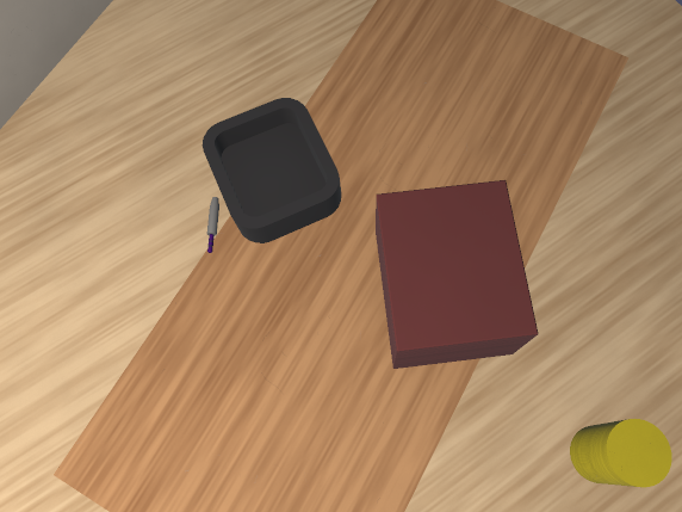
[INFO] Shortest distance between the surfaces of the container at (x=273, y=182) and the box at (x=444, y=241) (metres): 0.035
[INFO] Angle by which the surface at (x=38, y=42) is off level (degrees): 90
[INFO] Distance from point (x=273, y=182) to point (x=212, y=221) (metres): 0.053
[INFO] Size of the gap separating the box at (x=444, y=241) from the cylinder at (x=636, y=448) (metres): 0.065
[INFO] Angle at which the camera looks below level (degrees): 72
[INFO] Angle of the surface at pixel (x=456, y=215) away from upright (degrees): 90
